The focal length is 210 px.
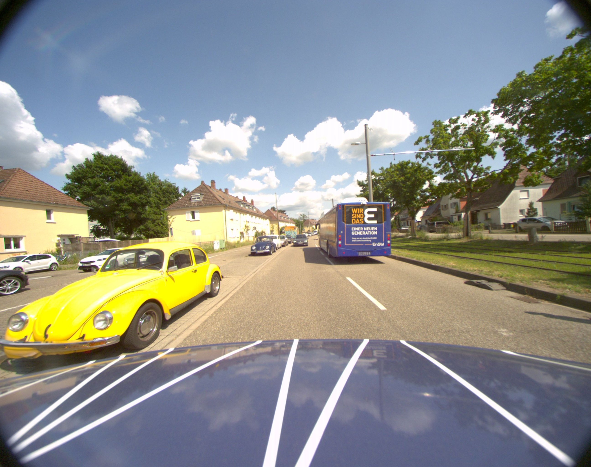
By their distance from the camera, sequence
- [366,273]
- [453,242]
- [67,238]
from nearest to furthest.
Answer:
[366,273], [453,242], [67,238]

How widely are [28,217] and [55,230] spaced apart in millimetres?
2486

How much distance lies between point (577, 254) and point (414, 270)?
7.65 m

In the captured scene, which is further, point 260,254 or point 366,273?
point 260,254

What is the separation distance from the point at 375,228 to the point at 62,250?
1277 inches

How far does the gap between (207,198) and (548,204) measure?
1713 inches

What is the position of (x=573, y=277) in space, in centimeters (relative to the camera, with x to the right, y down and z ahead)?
(795, 119, 596)

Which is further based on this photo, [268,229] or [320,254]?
[268,229]

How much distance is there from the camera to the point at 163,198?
4602 cm

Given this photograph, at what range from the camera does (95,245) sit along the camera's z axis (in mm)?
21735

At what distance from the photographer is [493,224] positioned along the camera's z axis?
102 feet

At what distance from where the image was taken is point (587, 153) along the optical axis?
10.3 metres

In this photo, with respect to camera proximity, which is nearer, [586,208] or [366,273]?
[366,273]

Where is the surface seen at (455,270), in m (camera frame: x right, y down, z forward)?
(5.57, 1.21, 7.29)

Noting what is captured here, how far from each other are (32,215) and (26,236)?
214cm

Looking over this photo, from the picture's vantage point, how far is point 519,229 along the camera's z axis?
2181 cm

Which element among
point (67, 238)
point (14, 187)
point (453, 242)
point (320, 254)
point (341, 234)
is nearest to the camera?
point (341, 234)

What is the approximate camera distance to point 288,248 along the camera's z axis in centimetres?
2331

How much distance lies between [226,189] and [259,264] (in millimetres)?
32244

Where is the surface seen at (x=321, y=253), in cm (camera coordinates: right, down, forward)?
(195, 143, 1636)

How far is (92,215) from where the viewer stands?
29065 mm

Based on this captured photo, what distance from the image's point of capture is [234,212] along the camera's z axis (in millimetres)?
34328

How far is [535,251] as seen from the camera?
1080 centimetres
